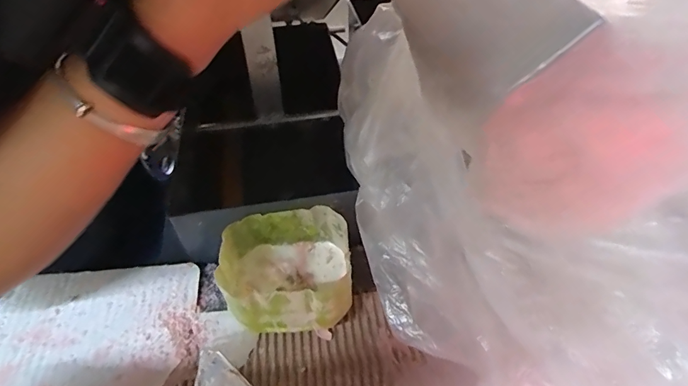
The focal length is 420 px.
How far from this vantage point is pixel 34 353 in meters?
0.31

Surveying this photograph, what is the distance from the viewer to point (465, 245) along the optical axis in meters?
0.22

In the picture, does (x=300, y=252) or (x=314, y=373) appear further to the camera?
(x=300, y=252)

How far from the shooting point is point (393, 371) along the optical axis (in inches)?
11.58

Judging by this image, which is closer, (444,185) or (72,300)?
(444,185)

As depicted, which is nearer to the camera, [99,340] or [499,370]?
[499,370]

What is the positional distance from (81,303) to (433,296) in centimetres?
28.1

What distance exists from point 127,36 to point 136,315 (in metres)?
0.23

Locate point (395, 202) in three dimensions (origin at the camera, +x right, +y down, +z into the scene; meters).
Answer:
(0.029, 0.005, 0.235)

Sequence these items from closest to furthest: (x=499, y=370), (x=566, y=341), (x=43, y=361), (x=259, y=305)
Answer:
(x=566, y=341)
(x=499, y=370)
(x=259, y=305)
(x=43, y=361)

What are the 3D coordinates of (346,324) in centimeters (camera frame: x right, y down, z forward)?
(0.2, 10.1, 31.8)

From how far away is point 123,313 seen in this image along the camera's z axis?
32.6 centimetres

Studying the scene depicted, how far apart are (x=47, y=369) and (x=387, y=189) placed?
0.914ft

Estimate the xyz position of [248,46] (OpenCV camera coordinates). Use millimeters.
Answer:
(-92, -141, 401)

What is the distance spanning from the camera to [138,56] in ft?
0.61

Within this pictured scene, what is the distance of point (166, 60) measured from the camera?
0.620 ft

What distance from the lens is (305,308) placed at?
28.5 cm

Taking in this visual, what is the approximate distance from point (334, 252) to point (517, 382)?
0.574 ft

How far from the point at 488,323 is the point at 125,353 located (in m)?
0.26

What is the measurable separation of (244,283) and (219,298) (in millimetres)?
33

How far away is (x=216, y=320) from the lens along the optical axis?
32.5 cm

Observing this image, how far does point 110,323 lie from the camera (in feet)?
1.05

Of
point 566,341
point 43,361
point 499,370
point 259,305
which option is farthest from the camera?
point 43,361
